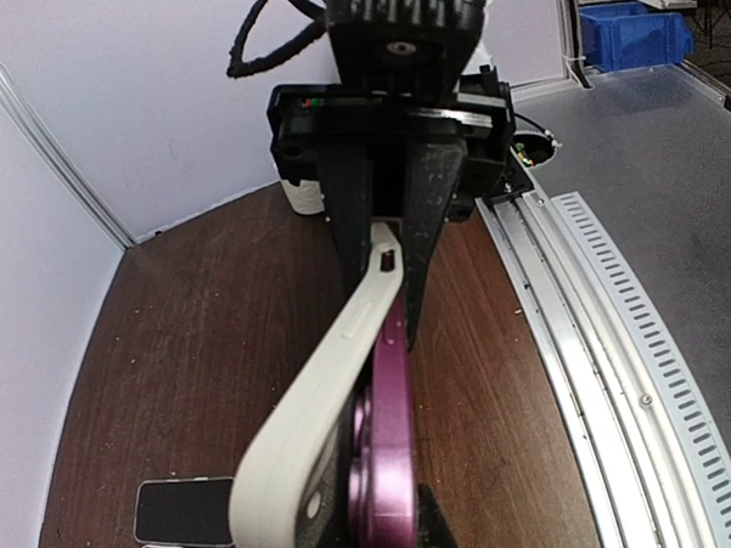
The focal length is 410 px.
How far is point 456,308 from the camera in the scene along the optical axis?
0.419 metres

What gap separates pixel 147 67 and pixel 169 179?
0.798 ft

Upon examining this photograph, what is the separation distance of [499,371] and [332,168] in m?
0.279

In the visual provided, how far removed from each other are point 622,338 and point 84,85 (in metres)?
0.923

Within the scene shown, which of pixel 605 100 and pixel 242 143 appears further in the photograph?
pixel 242 143

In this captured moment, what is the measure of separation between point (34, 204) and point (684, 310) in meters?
1.015

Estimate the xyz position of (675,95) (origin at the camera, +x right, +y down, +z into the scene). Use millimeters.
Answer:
(539, -324, 531)

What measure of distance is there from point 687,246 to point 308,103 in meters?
0.429

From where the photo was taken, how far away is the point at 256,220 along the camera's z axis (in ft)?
2.201

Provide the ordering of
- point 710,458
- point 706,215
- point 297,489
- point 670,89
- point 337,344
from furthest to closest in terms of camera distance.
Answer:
point 670,89, point 706,215, point 710,458, point 337,344, point 297,489

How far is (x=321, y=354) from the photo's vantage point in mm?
86

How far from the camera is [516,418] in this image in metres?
0.319

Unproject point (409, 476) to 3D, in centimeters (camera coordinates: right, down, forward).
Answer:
(0.7, 3.4, 6.2)

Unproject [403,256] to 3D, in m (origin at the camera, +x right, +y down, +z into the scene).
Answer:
(0.013, -0.006, 0.141)

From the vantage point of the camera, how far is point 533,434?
0.304 metres

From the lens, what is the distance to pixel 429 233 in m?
0.144

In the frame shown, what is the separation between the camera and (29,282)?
56.5 centimetres

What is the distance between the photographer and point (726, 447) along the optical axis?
0.222m

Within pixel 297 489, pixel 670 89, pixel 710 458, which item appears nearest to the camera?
pixel 297 489

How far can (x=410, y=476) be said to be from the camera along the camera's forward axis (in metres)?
0.062

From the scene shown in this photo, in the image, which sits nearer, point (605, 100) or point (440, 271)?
point (440, 271)

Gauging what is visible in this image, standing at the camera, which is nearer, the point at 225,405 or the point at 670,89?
the point at 225,405

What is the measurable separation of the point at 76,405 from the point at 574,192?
0.811 meters
